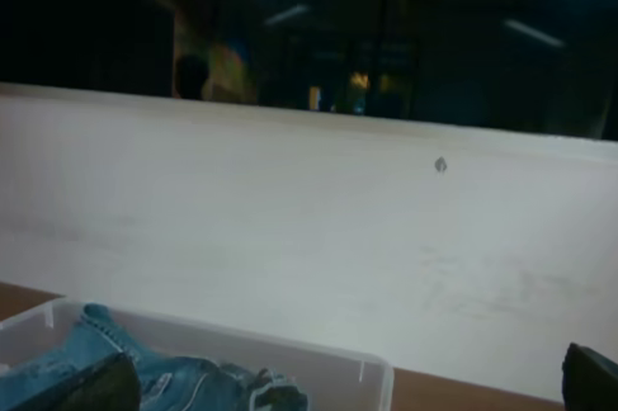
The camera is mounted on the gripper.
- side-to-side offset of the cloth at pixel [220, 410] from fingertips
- 0.103 m to the left
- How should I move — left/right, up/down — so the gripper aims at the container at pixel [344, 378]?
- 0.009 m to the right / 0.254 m down
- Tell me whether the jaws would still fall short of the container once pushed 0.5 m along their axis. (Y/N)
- N
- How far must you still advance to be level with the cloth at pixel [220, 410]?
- Approximately 0.191 m
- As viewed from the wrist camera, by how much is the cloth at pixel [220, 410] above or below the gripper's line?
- 0.231 m down
